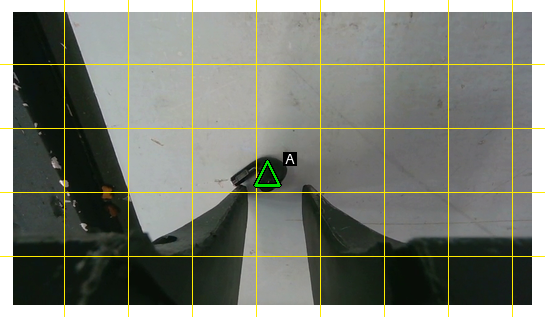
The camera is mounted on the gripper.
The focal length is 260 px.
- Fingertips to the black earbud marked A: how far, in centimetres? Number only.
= 1.3
